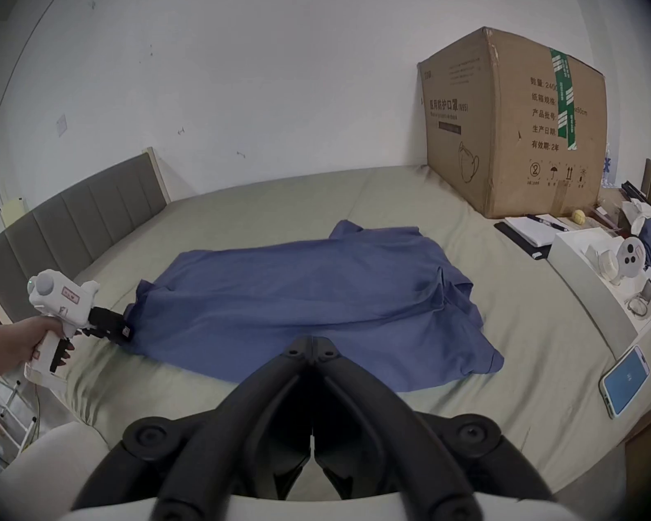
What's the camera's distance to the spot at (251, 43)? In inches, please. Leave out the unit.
28.6

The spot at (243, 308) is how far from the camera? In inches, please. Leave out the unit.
14.3

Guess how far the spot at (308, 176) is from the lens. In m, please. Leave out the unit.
1.062

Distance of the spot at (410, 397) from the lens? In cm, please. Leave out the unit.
23.2

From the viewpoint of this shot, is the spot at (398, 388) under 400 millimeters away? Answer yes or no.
yes

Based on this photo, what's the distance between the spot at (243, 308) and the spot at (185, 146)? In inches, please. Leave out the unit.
46.4

